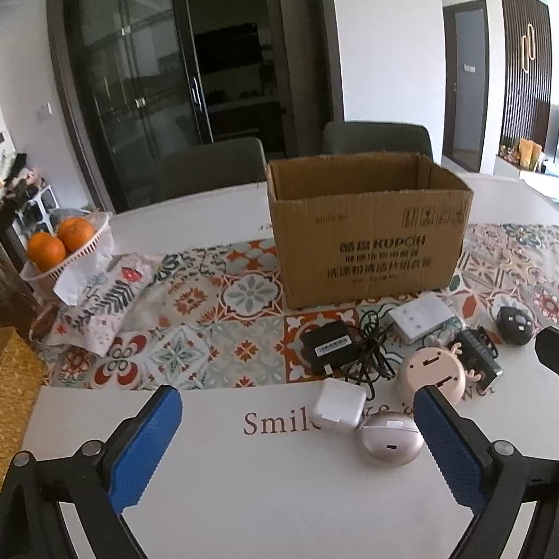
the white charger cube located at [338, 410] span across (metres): 0.042
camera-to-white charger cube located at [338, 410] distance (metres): 0.247
